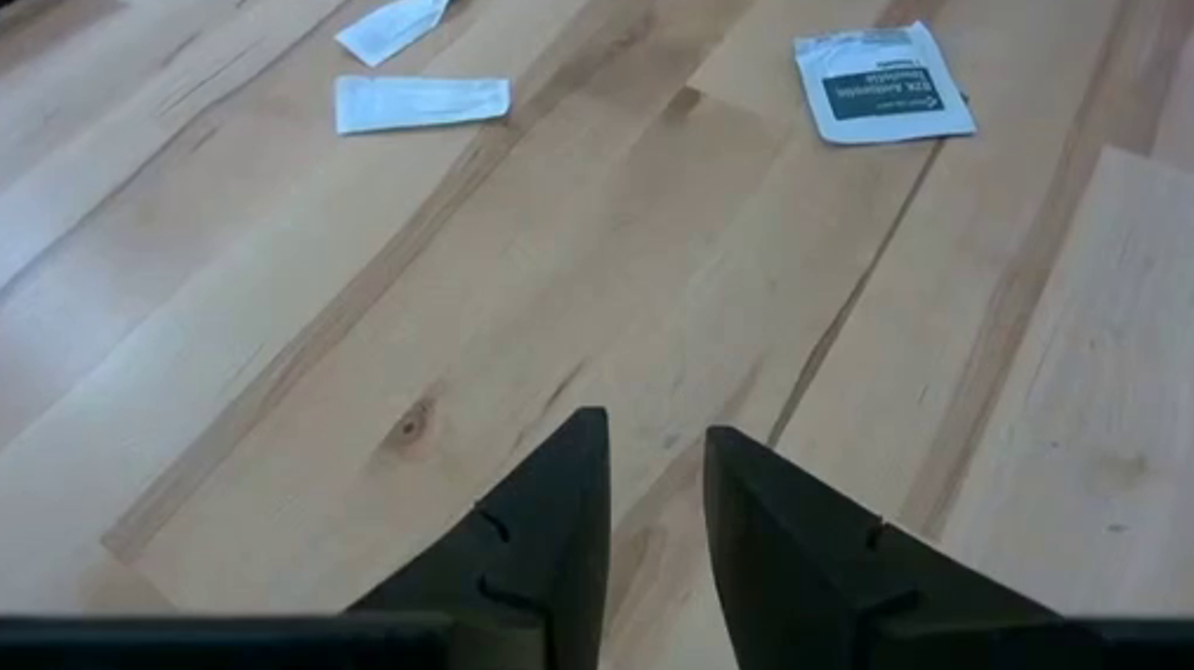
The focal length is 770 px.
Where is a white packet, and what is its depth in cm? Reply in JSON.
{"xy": [881, 88], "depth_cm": 26.0}
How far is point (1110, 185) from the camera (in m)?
0.234
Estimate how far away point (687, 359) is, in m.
0.208
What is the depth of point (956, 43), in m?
0.274
